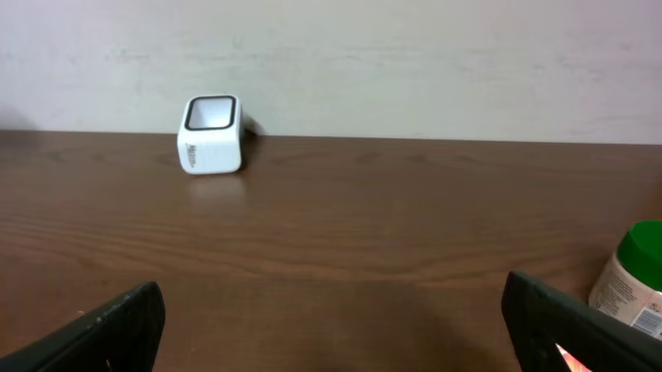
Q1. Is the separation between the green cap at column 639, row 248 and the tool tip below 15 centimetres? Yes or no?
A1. no

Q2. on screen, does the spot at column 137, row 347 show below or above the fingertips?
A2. below

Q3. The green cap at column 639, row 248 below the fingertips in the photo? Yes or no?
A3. no

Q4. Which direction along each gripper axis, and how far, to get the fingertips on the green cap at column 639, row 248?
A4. right: 22.6 centimetres, then down: 7.1 centimetres, then forward: 13.1 centimetres

